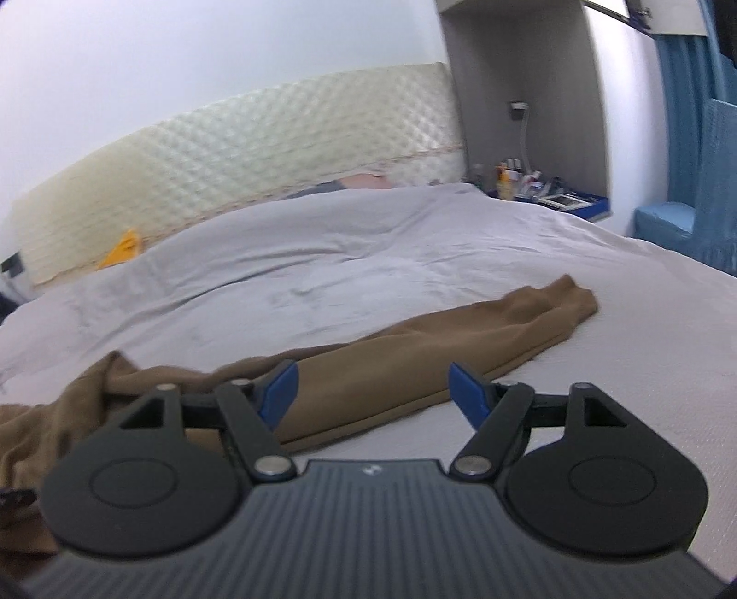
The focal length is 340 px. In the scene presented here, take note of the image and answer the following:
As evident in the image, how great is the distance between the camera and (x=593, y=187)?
106.5 centimetres

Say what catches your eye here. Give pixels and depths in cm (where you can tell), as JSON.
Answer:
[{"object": "cluttered shelf", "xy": [542, 187], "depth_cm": 122.4}, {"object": "long brown sleeve", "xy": [428, 346]}, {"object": "quilted cream headboard", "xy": [258, 152], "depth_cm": 97.0}]

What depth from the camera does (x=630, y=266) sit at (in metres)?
0.469

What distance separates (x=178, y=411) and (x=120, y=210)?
1.145 meters

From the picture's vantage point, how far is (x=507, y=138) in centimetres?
121.5

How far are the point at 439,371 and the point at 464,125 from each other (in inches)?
43.75

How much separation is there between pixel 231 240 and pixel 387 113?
0.695m

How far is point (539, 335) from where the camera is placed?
13.86 inches

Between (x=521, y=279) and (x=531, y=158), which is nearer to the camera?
(x=521, y=279)

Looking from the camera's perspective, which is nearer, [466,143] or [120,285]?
[120,285]

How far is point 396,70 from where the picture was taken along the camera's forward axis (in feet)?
3.376

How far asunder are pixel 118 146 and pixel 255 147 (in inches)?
19.09

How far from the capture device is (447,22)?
38.37 inches

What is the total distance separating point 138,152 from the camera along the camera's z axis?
0.831 metres

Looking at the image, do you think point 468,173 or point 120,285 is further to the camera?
point 468,173

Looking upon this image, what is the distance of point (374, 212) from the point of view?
2.685 feet

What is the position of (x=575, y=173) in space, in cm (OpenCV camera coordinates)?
(77.3, -44.5, 111.2)

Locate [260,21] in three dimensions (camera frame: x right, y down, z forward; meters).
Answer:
(-0.405, -0.931, 0.870)
